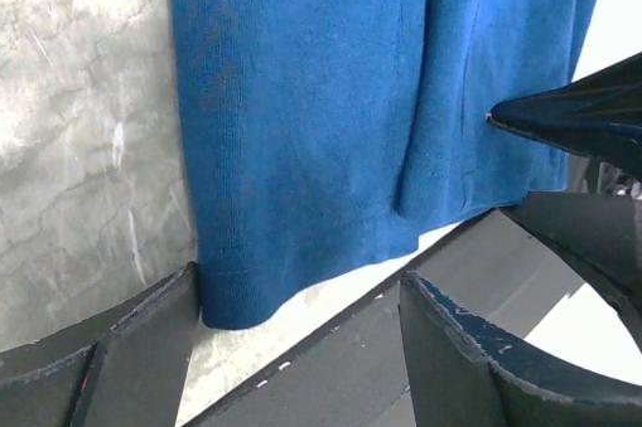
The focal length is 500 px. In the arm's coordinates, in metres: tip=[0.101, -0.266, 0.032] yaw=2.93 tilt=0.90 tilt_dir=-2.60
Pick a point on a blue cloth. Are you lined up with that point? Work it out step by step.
Blue cloth: at (348, 47)
Spot straight below the gripper: (276, 268)
Gap right in the picture: about 0.032 m
Gap up in the picture: about 0.067 m
Picture right, in the arm's axes = (cos(yaw), sin(yaw)) = (cos(2.93), sin(2.93)) = (-0.978, 0.210)
Picture up, in the arm's axes = (-sin(yaw), cos(yaw)) = (-0.210, -0.978)
Move = gap right * picture right + gap up * picture up = 0.032 * (-0.978, 0.210) + 0.067 * (-0.210, -0.978) = (-0.045, -0.059) m
New position = tip + move = (0.101, -0.266) + (-0.045, -0.059) = (0.056, -0.325) m
Length of the move = sqrt((-0.045)^2 + (-0.059)^2) = 0.074 m
Lined up (within 0.02 m)? 0.074 >= 0.02, so no
